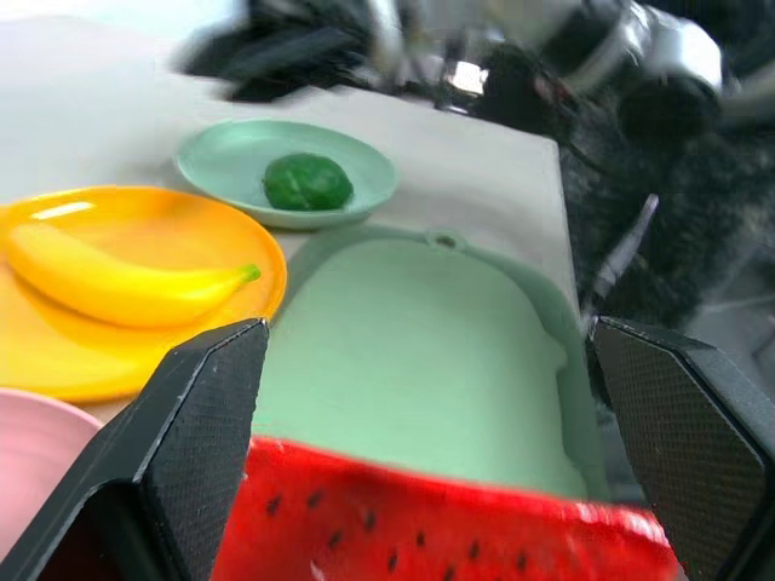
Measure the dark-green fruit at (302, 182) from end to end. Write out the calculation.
Physical size ≈ 7.2 cm
Edges: (263, 182), (350, 182)
Size in pixels = 350 − 263 = 87 px
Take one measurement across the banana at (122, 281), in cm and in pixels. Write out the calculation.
Physical size ≈ 12.8 cm
Edges: (9, 260), (223, 301)
Size in pixels = √((223 − 9)² + (301 − 260)²) = 218 px
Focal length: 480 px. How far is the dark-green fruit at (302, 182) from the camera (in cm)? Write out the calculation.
Depth = focal length × physical size ÷ size in pixels = 480 × 7.2 ÷ 87 = 39.7 cm
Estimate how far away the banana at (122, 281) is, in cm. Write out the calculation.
Depth = focal length × physical size ÷ size in pixels = 480 × 12.8 ÷ 218 = 28.2 cm
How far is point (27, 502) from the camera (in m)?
0.184
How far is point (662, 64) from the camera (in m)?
0.305
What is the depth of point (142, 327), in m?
0.275
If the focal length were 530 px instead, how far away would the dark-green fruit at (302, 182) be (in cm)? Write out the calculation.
Depth = focal length × physical size ÷ size in pixels = 530 × 7.2 ÷ 87 = 43.9 cm
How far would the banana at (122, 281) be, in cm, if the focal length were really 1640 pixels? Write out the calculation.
Depth = focal length × physical size ÷ size in pixels = 1640 × 12.8 ÷ 218 = 96.3 cm
